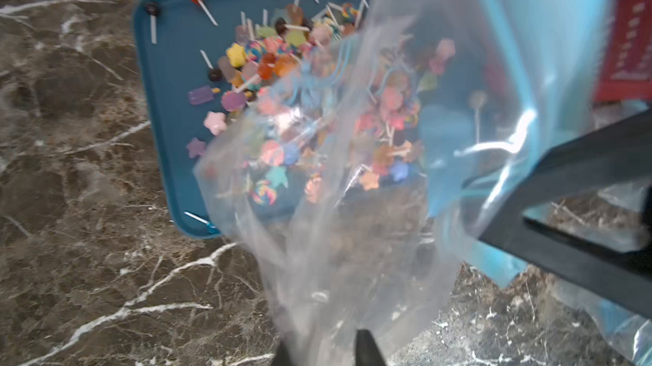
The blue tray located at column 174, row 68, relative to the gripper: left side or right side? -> Looks like left.
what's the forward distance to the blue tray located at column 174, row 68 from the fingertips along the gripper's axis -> That'd be 264mm.
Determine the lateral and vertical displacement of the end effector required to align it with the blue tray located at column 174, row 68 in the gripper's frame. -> Move 173mm to the left and 78mm up.
